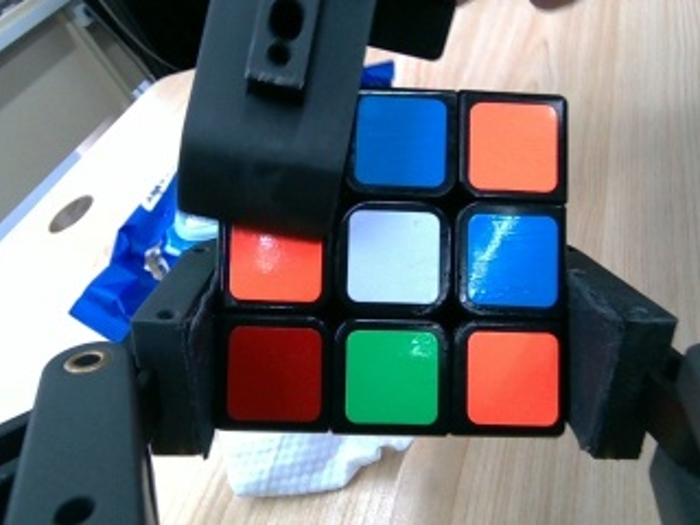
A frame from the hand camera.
1. From where this photo was taken, how far away is the white cloth at pixel [313, 464]? Tell me briefly.
Roughly 17.9 cm from the viewpoint.
2. Find the distance between pixel [587, 31] and the camera. Tell me briefly.
Roughly 30.9 cm.
3. Tell me if pixel [193, 488] is farther away than pixel [357, 333]. (yes/no)
Yes
4. Say the depth of pixel [685, 329]. Answer in a sentence.
The camera is 16.8 cm from pixel [685, 329].
5. Which one is closer to the lens, pixel [642, 414] or pixel [609, 92], in this image? Answer in a sentence.
Pixel [642, 414] is nearer the lens.
